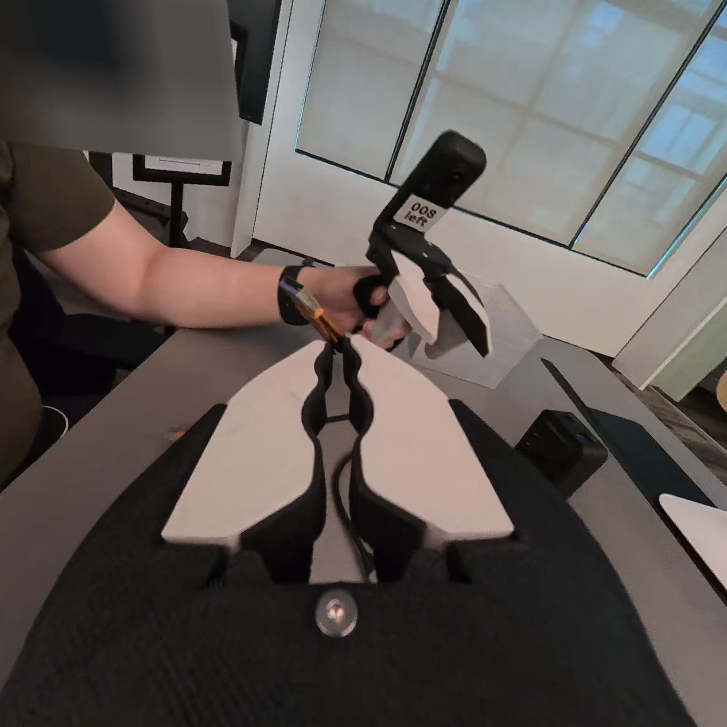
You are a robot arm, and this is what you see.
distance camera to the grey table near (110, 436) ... 263 mm.
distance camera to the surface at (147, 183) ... 2444 mm.
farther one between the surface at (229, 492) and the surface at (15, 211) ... The surface at (15, 211).
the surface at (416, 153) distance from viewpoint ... 2616 mm.
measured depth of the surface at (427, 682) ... 44 mm.
